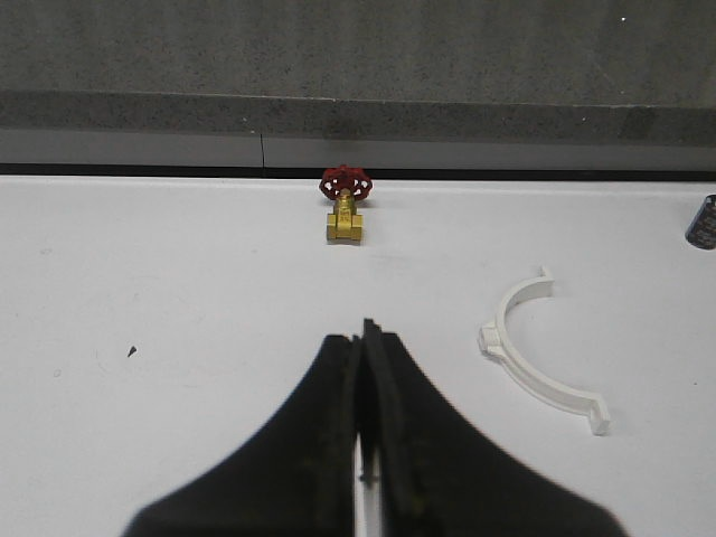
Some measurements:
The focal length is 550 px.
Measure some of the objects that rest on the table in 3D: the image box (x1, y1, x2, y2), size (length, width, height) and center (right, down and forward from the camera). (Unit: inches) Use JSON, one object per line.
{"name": "white curved plastic part", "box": [479, 267, 611, 435], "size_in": [5.5, 3.0, 0.7], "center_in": [5.2, 2.4, 16.9]}

